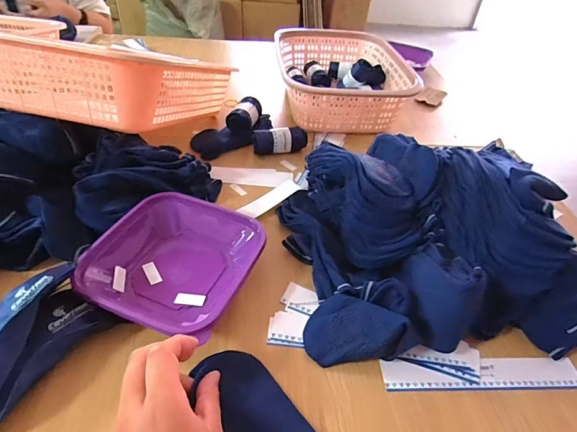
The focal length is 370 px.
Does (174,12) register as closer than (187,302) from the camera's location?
No

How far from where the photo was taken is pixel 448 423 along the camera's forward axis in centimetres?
35.7

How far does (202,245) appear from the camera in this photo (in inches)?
19.81

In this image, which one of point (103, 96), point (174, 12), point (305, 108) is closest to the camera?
point (103, 96)

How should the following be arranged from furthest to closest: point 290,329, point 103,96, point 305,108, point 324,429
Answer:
point 305,108 > point 103,96 > point 290,329 > point 324,429

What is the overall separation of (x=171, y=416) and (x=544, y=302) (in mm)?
388

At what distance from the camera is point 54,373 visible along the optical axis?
0.363m

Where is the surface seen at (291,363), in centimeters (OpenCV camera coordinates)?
(0.3, 15.7, 39.1)

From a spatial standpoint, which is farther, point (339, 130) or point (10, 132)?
point (339, 130)

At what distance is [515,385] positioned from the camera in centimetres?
39.1

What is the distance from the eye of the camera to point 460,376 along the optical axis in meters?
0.393

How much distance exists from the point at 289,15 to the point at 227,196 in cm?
245.4

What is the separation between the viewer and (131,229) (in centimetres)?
47.3

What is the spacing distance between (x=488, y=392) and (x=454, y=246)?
0.159m

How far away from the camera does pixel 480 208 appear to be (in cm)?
44.3

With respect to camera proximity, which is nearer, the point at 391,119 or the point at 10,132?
the point at 10,132

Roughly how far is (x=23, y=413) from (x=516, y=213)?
0.538 metres

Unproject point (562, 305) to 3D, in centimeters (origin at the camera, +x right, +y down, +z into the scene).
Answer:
(29.4, 9.6, 39.2)

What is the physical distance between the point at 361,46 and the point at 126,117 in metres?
0.630

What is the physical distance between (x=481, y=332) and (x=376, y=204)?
0.185 m

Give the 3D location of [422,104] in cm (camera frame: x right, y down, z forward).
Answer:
(31.4, -26.1, 85.7)

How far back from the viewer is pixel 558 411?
1.219ft

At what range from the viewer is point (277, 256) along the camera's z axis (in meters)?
0.499
